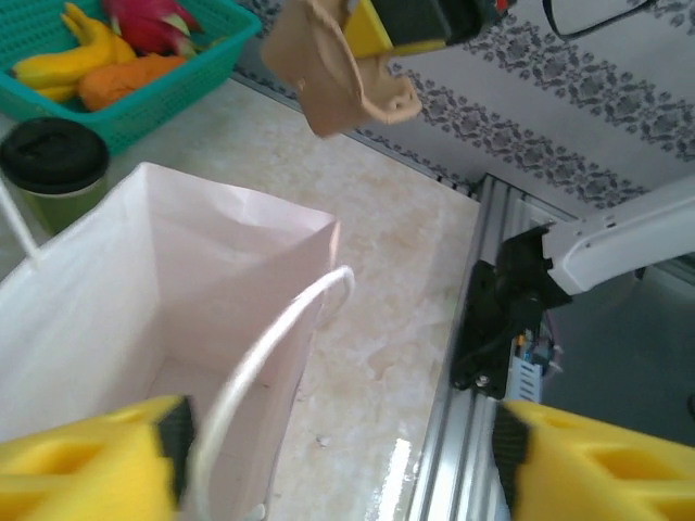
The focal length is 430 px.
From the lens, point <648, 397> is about 22.6 inches away.
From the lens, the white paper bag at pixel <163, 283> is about 12.2 inches away.
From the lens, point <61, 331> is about 8.7 inches away.
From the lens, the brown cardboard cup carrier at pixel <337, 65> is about 8.1 inches away.
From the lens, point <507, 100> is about 26.0 inches away.
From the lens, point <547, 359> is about 22.0 inches away.
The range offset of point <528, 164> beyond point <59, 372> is 19.2 inches.
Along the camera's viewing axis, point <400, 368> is 19.4 inches out.
